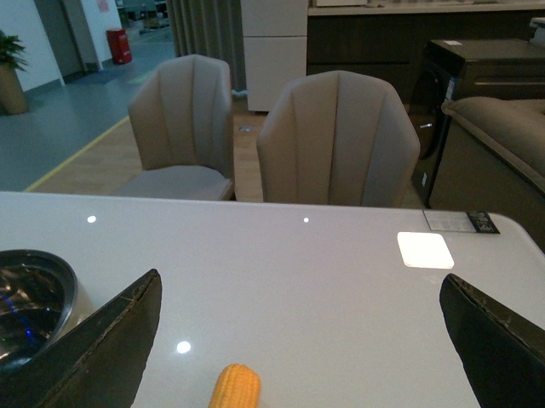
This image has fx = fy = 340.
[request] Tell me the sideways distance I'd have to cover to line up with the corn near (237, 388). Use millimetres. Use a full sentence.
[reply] Compared with the fingertips, the corn near (237, 388) sits off to the side by 48 millimetres to the left.
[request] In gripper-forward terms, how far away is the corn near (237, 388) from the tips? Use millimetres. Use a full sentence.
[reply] Counting only the direction the gripper points, the corn near (237, 388) is ahead of the jaw tips by 150 millimetres.
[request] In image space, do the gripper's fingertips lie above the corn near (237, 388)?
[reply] Yes.
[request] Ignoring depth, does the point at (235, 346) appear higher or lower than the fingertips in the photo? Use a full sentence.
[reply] In the photo, the point at (235, 346) appears lower than the fingertips.
